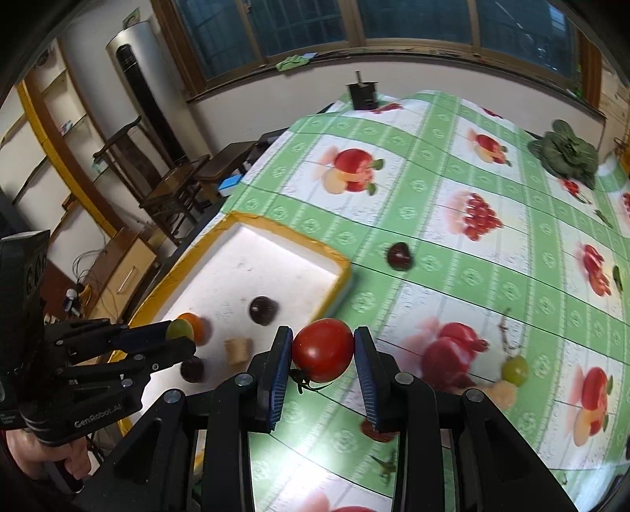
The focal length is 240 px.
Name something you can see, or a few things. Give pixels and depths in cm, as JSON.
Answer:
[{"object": "tray", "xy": [339, 263], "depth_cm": 22.2}, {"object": "red tomato", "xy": [323, 355], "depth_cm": 10.7}, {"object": "plum", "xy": [400, 256], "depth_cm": 23.4}, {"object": "green grape", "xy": [515, 368], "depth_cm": 14.3}]

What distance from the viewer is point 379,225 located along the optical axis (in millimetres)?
289

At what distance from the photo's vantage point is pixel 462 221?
0.262m

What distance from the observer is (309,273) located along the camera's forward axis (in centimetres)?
26.3

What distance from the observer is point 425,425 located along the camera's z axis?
0.182 feet

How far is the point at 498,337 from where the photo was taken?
0.179m

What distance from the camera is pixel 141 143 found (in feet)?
3.671

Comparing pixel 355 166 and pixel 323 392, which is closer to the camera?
pixel 323 392

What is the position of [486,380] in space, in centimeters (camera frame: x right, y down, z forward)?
(14.7, 9.7, 16.2)

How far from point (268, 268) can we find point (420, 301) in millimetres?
171

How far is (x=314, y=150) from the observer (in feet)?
1.143

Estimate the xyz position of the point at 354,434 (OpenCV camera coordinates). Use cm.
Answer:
(2.8, 13.5, 16.6)

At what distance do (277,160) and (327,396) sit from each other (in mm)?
342

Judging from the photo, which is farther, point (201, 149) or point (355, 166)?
point (201, 149)

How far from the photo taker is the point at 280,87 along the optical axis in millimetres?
1147

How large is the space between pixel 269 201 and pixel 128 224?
195.5 centimetres

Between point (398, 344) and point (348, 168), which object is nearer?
point (398, 344)

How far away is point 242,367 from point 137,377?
125 mm
